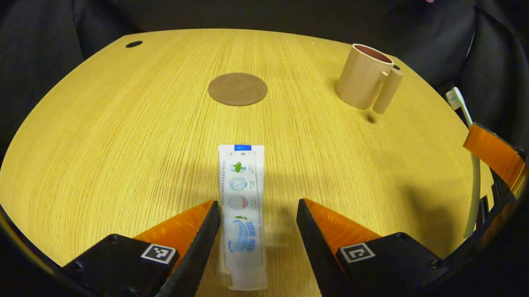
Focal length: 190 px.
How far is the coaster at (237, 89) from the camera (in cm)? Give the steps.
Actual size ≈ 9.6 cm
Edge pixels: (208, 89), (267, 89)
Apparent size = 267 - 208 = 59 px
Distance from the camera = focal length * actual size / apparent size = 190 * 9.6 / 59 = 30.9 cm
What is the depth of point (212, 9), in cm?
50.8
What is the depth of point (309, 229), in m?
0.109
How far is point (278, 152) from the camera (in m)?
0.216
